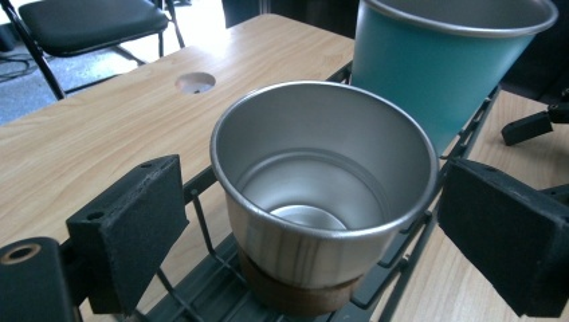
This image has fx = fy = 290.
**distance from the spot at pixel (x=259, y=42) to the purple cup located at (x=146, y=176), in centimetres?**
Purple cup not visible

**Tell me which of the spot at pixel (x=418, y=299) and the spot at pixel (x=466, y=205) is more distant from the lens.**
spot at pixel (x=418, y=299)

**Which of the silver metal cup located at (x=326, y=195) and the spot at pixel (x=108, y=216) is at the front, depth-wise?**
spot at pixel (x=108, y=216)

